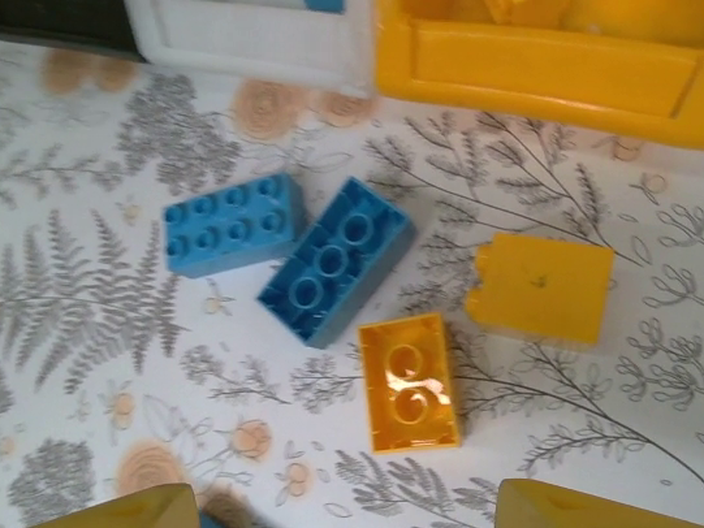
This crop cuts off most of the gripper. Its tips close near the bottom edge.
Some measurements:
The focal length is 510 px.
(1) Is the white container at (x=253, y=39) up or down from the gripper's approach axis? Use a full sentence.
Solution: For pointing at the white container at (x=253, y=39), the required vertical shift in the gripper frame is up.
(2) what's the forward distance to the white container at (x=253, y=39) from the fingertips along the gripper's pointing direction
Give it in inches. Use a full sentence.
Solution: The forward offset of the white container at (x=253, y=39) from the gripper's fingertips along the gripper's pointing direction is 6.7 in.
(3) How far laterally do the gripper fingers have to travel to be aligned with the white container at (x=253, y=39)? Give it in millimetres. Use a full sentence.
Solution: The off-center distance of the white container at (x=253, y=39) from the gripper centerline is 37 mm to the left.
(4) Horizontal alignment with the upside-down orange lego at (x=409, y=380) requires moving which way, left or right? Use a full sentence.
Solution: The lateral correction needed for the upside-down orange lego at (x=409, y=380) is to the right.
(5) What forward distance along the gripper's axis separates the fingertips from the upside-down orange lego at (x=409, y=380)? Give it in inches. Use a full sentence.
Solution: The gripper's remaining advance to be level with the upside-down orange lego at (x=409, y=380) is 3.5 in.
